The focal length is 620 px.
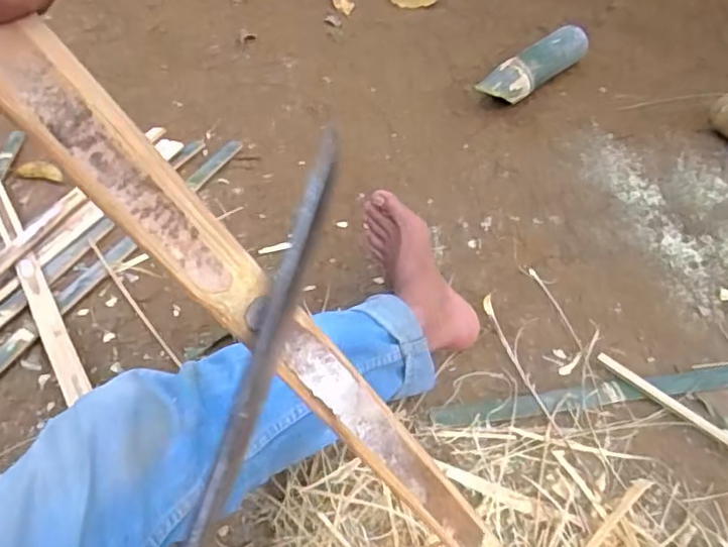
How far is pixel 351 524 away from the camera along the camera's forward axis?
25.51 inches

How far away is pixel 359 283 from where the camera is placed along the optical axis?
2.940 ft

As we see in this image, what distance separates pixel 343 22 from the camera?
148.1 cm

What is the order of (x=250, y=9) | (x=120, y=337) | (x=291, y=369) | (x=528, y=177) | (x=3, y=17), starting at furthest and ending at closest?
1. (x=250, y=9)
2. (x=528, y=177)
3. (x=120, y=337)
4. (x=291, y=369)
5. (x=3, y=17)

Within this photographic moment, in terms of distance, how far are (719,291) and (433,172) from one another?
18.54 inches

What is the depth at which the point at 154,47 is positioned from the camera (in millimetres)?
1432

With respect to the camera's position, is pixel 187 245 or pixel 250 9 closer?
pixel 187 245

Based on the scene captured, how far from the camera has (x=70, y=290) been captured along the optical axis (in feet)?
2.956

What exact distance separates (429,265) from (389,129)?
45.2cm

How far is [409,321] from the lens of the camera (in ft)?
2.413

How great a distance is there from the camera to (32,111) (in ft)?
0.809

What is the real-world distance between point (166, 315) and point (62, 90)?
2.147 feet

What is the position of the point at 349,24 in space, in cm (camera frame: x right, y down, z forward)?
(-3.5, -58.9, 147.9)

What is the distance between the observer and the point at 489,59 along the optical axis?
1.319 metres

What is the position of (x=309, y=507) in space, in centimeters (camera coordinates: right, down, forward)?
(-5.9, 24.9, 66.5)

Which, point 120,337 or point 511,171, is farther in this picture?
point 511,171

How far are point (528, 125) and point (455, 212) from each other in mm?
285

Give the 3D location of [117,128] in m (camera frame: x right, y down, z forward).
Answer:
(-0.106, -0.062, 0.268)

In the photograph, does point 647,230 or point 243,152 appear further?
point 243,152

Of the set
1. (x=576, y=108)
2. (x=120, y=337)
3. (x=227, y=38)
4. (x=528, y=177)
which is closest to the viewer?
(x=120, y=337)

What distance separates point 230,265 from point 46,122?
10.4 centimetres

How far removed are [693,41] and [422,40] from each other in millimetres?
571

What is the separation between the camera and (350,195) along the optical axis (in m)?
1.007
